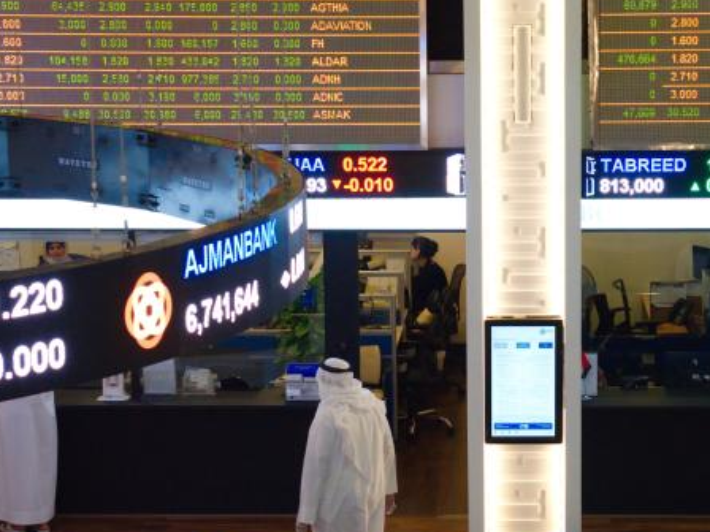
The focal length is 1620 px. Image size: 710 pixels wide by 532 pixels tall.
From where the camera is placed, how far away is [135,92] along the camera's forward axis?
9.90 m

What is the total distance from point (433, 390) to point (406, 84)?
5.46 meters

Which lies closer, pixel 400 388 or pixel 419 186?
pixel 419 186

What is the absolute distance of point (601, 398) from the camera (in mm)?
11139

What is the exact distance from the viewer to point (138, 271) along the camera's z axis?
4.22 meters

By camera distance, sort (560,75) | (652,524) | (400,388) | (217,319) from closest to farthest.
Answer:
(217,319) < (560,75) < (652,524) < (400,388)

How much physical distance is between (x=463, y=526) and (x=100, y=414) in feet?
8.56

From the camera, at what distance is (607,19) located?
9.55 m

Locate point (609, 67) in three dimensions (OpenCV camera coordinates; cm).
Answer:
(152, -119, 963)

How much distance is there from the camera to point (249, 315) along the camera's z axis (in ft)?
15.7

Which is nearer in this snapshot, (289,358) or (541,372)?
(541,372)

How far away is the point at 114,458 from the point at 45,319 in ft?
24.1

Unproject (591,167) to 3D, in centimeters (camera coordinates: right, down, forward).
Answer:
(142, -60, 968)

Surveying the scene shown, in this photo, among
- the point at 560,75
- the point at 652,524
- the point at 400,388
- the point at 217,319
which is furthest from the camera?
the point at 400,388

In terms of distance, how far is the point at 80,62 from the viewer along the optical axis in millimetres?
9908

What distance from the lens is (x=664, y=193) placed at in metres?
9.66

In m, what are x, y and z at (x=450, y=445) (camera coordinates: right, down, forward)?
(0.77, 1.45, 12.99)

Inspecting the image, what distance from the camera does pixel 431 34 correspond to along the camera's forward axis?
1011cm

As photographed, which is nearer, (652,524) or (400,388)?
(652,524)

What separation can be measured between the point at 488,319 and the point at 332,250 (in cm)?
187

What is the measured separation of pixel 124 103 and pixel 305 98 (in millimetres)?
1088

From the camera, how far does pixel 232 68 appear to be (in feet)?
32.3

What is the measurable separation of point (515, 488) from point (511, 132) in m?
2.04
